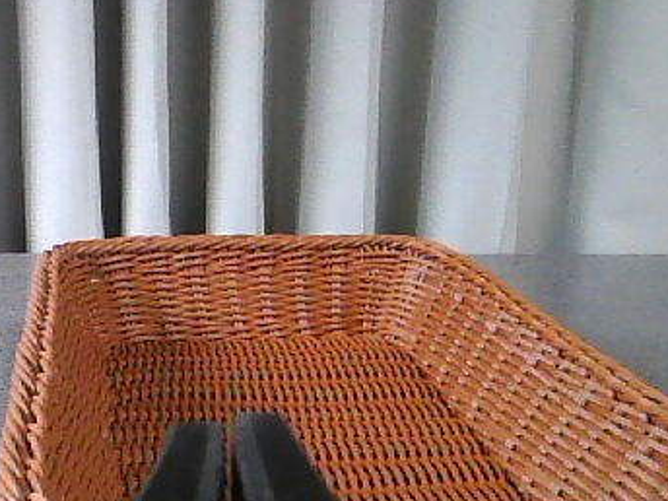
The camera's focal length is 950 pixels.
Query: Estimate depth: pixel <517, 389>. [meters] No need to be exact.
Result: About 0.44 m
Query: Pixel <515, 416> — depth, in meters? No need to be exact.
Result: About 0.43 m
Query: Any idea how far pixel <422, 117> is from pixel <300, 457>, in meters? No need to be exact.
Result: About 0.71 m
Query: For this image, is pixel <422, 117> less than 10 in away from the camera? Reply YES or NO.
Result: NO
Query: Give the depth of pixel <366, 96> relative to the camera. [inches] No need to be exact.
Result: About 30 in
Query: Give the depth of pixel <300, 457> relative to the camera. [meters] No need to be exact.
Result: About 0.10 m
